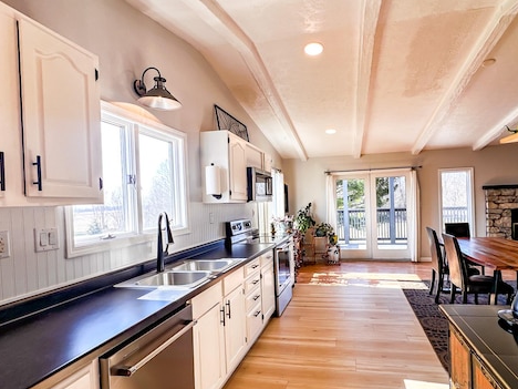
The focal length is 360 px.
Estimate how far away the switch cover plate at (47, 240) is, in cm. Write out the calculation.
Endpoints: (46, 228), (46, 251)
Real size ~ 11.0 cm
Size in the image = 251 - 228 = 23 px
Distance from the camera = focal length * real size / size in the image = 360 * 11.0 / 23 = 172.2 cm
